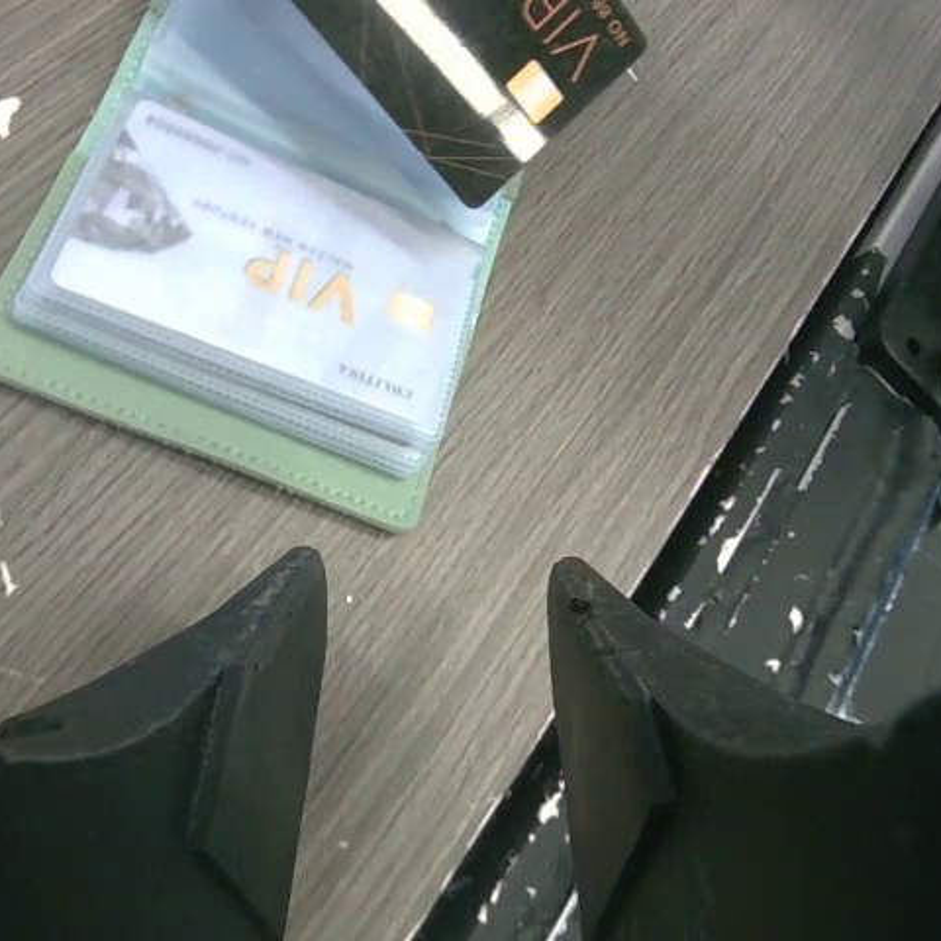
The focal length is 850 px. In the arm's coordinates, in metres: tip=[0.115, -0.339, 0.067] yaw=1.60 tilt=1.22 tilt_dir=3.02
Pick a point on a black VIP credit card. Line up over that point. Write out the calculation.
Black VIP credit card: pixel (487, 69)
Going straight down, the gripper lands at: (351, 619)
Offset right in the picture ≈ 0.008 m
Offset up in the picture ≈ 0.109 m
Picture right, in the arm's axes = (cos(yaw), sin(yaw)) = (cos(1.60), sin(1.60)) = (-0.029, 1.000)
Picture up, in the arm's axes = (-sin(yaw), cos(yaw)) = (-1.000, -0.029)
Move = offset right × picture right + offset up × picture up = 0.008 × (-0.029, 1.000) + 0.109 × (-1.000, -0.029) = (-0.109, 0.005) m
Goal = tip + move = (0.115, -0.339) + (-0.109, 0.005) = (0.006, -0.334) m
Distance to move = √((-0.109)² + 0.005²) = 0.109 m
Lined up to begin with (within 0.02 m)? 0.109 ≥ 0.02, so no
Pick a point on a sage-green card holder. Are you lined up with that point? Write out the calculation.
Sage-green card holder: pixel (12, 353)
Going straight down, the gripper lands at: (351, 619)
Offset right in the picture ≈ -0.078 m
Offset up in the picture ≈ 0.049 m
Picture right, in the arm's axes = (cos(yaw), sin(yaw)) = (cos(1.60), sin(1.60)) = (-0.029, 1.000)
Picture up, in the arm's axes = (-sin(yaw), cos(yaw)) = (-1.000, -0.029)
Move = offset right × picture right + offset up × picture up = -0.078 × (-0.029, 1.000) + 0.049 × (-1.000, -0.029) = (-0.047, -0.079) m
Goal = tip + move = (0.115, -0.339) + (-0.047, -0.079) = (0.068, -0.418) m
Distance to move = √((-0.047)² + (-0.079)²) = 0.092 m
Lined up (within 0.02 m)? 0.092 ≥ 0.02, so no
